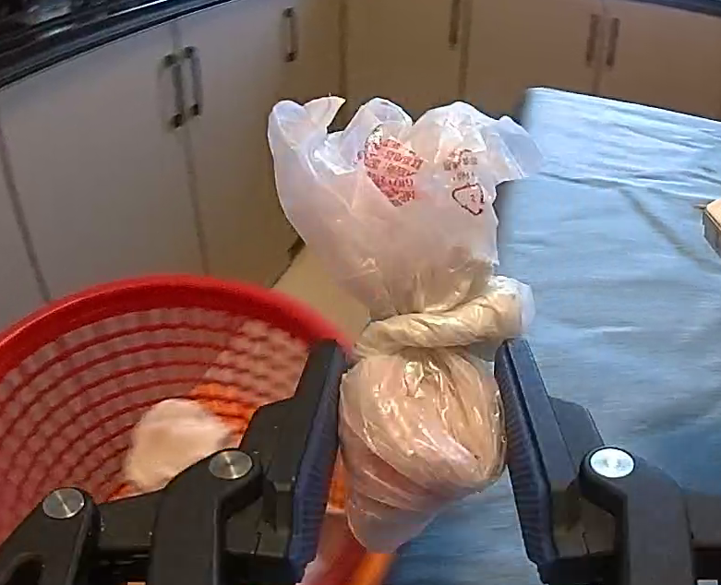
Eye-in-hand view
[INFO] the red basket @ 57,388 depth from viewpoint: 0.277 m
[INFO] the surface at 450,554 depth from viewpoint: 0.174 m
[INFO] the surface at 210,319 depth from viewpoint: 0.292 m
[INFO] the surface at 113,295 depth from viewpoint: 0.281 m
[INFO] the knotted bag @ 417,333 depth from viewpoint: 0.117 m
[INFO] the surface at 479,369 depth from viewpoint: 0.117 m
[INFO] depth to the surface at 103,546: 0.071 m
[INFO] the surface at 5,343 z distance from camera: 0.245 m
